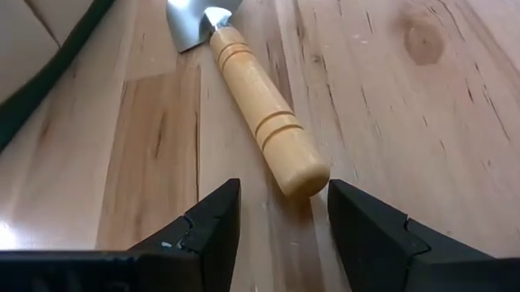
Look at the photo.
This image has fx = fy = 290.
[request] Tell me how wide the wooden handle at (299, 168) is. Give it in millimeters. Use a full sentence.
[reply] The breadth of the wooden handle at (299, 168) is about 17 mm.
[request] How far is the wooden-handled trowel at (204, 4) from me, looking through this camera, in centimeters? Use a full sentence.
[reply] The estimated depth of the wooden-handled trowel at (204, 4) from the camera is 16.4 cm.
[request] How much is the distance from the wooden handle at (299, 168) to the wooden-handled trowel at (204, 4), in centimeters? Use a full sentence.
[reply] Measured point to point, the wooden handle at (299, 168) and the wooden-handled trowel at (204, 4) are 11.9 cm apart.
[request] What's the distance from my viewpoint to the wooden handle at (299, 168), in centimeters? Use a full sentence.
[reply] The distance between the lens and the wooden handle at (299, 168) is 9.8 cm.
